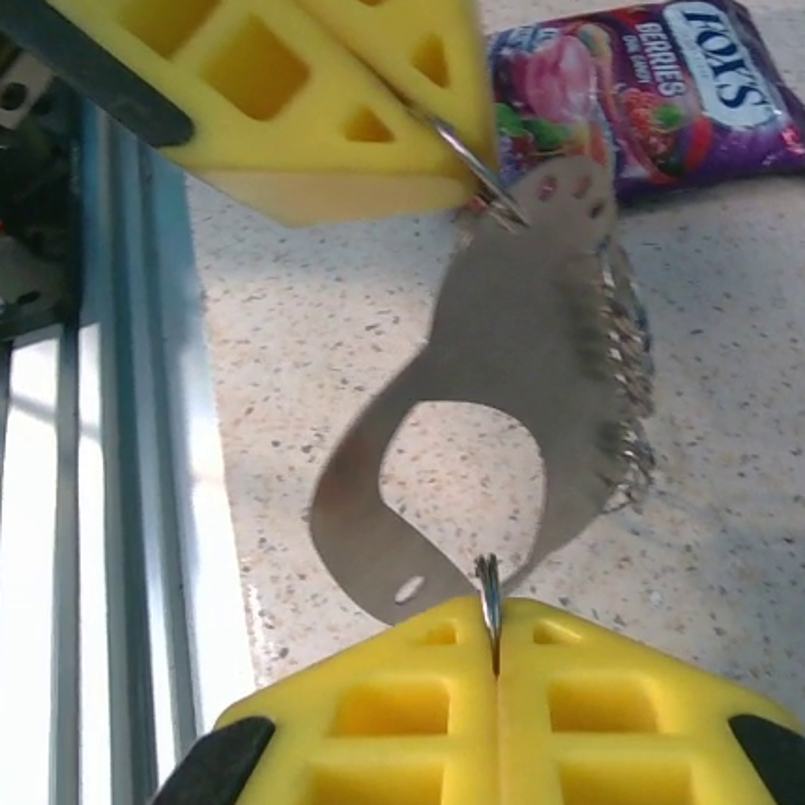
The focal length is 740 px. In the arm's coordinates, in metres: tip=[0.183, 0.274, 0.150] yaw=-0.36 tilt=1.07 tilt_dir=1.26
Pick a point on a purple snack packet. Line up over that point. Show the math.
Purple snack packet: pixel (665, 90)
Spot straight below the gripper: (543, 769)
Offset right in the image ≈ 0.065 m
Offset up in the image ≈ 0.253 m
Image right, in the arm's axes = (cos(yaw), sin(yaw)) = (cos(-0.36), sin(-0.36)) = (0.936, -0.352)
Image up, in the arm's axes = (-sin(yaw), cos(yaw)) = (0.352, 0.936)
Move = offset right × image right + offset up × image up = 0.065 × (0.936, -0.352) + 0.253 × (0.352, 0.936) = (0.150, 0.214) m
New position = tip + move = (0.183, 0.274) + (0.150, 0.214) = (0.333, 0.488) m
Length of the move = √(0.150² + 0.214²) = 0.261 m
Lined up before moving (within 0.02 m)? 0.261 ≥ 0.02, so no
